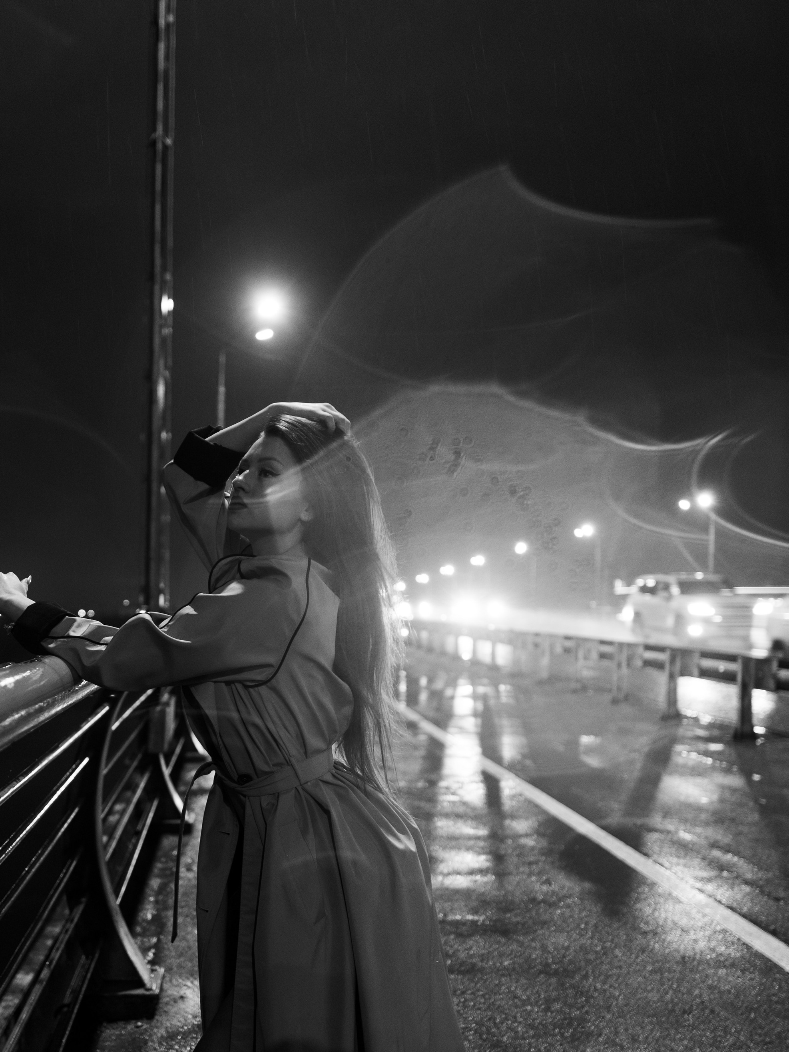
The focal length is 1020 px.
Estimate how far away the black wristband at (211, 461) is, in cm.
193.0
